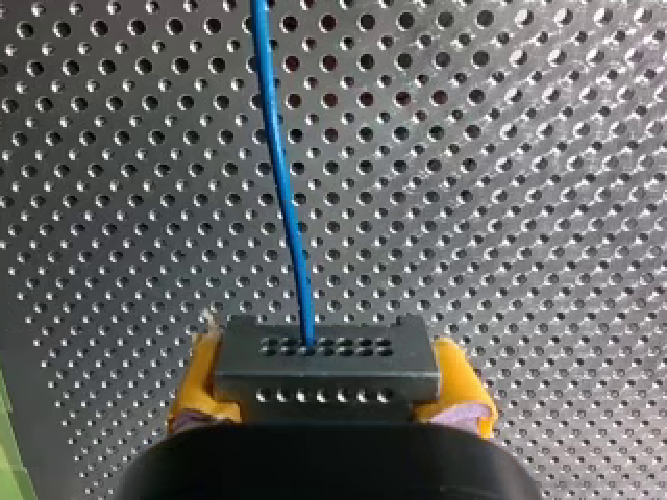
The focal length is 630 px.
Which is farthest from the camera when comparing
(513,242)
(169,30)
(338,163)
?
(513,242)

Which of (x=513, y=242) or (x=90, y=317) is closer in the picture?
(x=513, y=242)

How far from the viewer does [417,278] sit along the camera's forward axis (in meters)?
0.411

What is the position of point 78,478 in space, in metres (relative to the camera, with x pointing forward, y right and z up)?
(0.516, -0.213, -0.191)

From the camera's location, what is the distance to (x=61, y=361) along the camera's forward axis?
45.1 centimetres

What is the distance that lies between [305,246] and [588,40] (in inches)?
7.69

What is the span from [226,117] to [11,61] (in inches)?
4.65

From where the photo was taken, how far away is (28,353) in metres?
0.447

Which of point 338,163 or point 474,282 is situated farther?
point 474,282

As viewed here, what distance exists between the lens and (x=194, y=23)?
330 mm

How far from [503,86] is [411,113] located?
0.166ft

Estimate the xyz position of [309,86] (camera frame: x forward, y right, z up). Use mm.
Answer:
(350, -13, 90)

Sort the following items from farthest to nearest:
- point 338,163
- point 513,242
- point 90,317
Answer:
point 90,317
point 513,242
point 338,163

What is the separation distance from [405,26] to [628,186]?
16.3 centimetres

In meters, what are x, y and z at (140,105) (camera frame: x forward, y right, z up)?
(0.352, -0.108, 0.081)

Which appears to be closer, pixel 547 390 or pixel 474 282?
pixel 474 282

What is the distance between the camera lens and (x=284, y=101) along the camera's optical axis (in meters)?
0.350

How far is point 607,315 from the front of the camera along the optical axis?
1.391 feet

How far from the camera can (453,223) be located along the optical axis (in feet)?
1.280

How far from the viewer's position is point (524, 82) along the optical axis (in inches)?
13.60

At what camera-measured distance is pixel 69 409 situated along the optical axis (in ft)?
1.560

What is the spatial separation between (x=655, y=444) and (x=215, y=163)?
0.394 m

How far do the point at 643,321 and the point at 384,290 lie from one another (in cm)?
17.6
